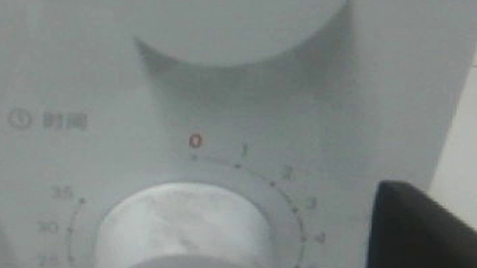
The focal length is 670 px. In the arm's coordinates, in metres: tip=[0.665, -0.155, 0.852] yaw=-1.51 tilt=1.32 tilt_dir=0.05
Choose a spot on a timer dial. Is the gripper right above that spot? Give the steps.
Timer dial: pixel (188, 267)
Where the gripper would land: (168, 222)
Error right in the picture ≈ 0.004 m
Error up in the picture ≈ -0.005 m
Picture right, in the arm's axes = (cos(yaw), sin(yaw)) = (cos(-1.51), sin(-1.51)) = (0.061, -0.998)
Picture up, in the arm's axes = (-sin(yaw), cos(yaw)) = (0.998, 0.061)
Move = error right × picture right + error up × picture up = 0.004 × (0.061, -0.998) + (-0.005) × (0.998, 0.061) = (-0.005, -0.004) m
Target = tip + move = (0.665, -0.155) + (-0.005, -0.004) = (0.660, -0.159) m
Length of the move = √((-0.005)² + (-0.004)²) = 0.006 m
Lined up (within 0.02 m)? 0.006 < 0.02, so yes
